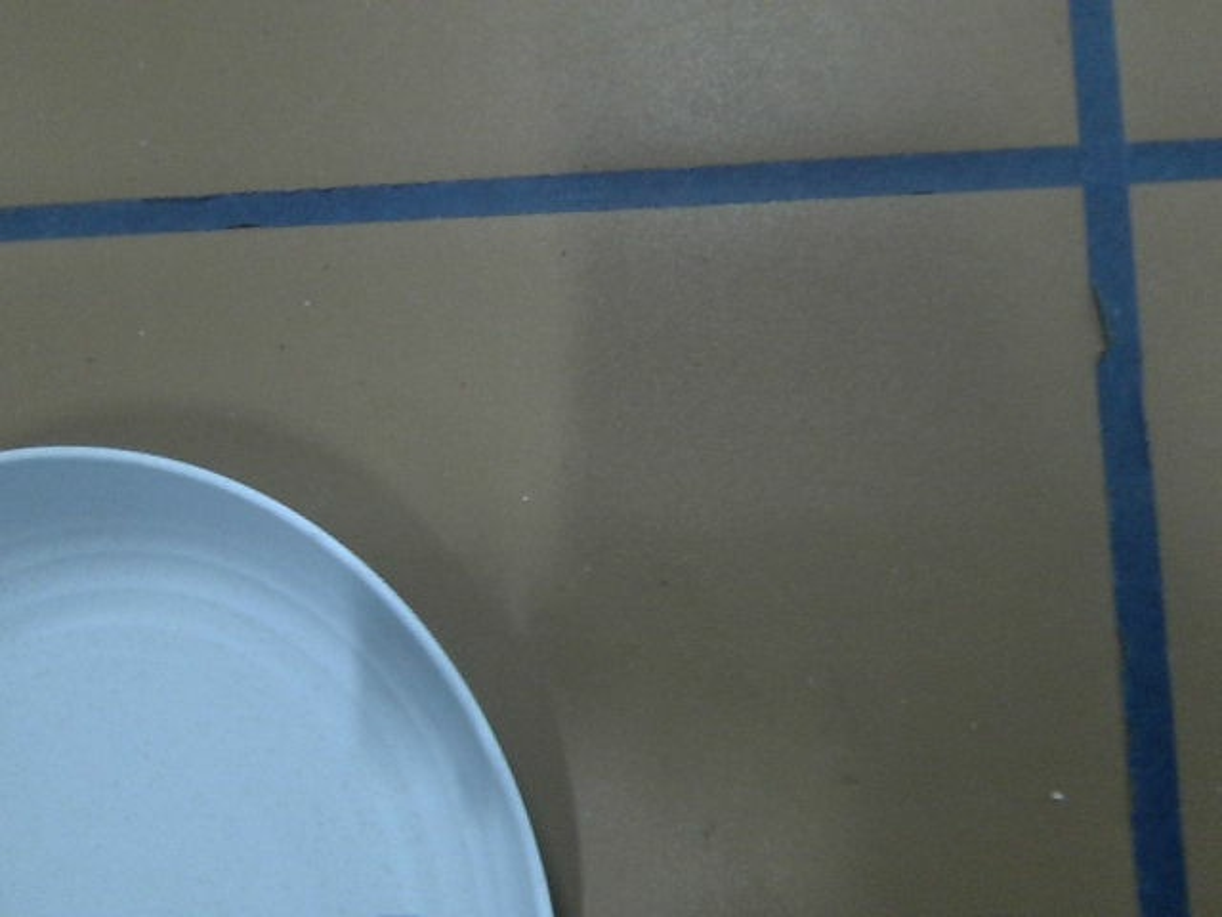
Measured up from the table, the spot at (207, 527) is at 0.019 m.
